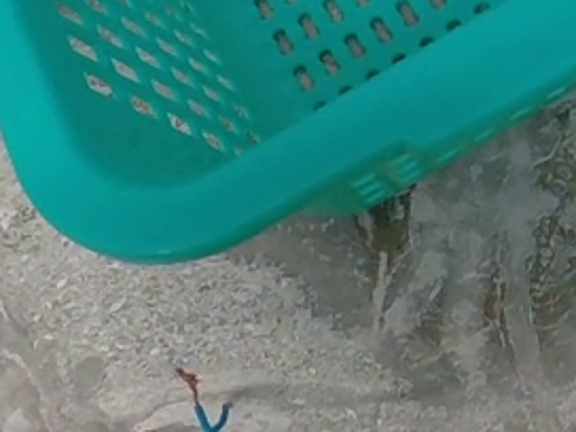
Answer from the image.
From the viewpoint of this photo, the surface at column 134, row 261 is 0.139 meters away.
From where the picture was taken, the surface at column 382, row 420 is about 0.219 meters away.
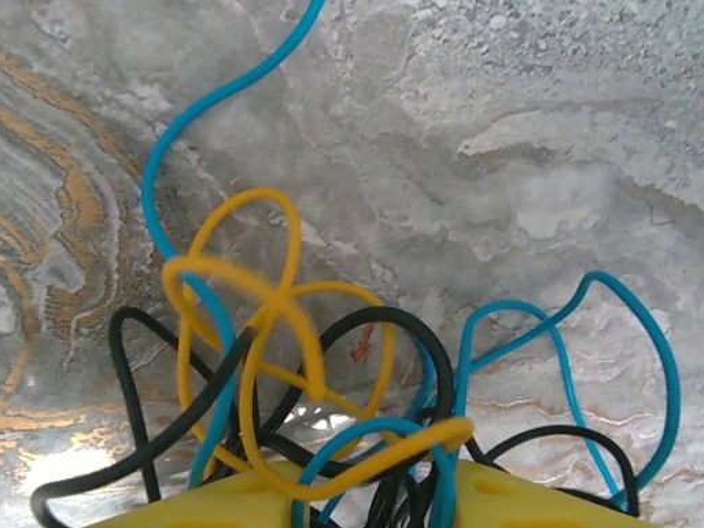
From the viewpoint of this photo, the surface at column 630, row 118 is 0.114 meters away.
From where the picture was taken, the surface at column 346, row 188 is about 0.100 meters away.
